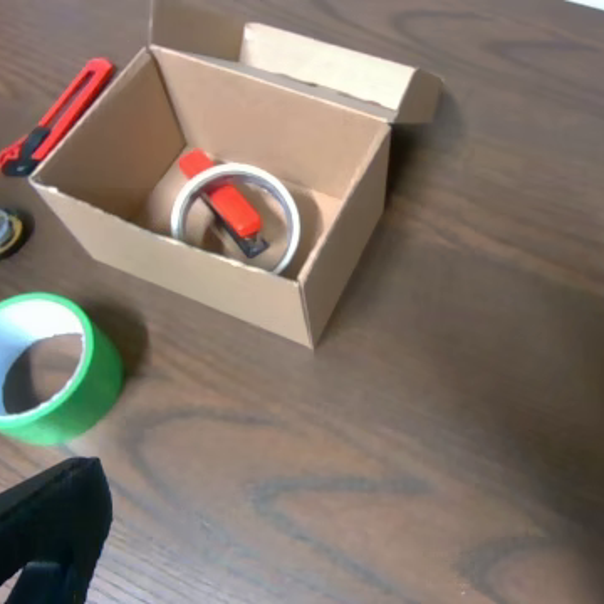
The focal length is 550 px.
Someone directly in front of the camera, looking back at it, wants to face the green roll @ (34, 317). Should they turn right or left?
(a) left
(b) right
b
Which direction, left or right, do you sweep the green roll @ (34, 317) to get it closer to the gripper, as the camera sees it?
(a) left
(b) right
b
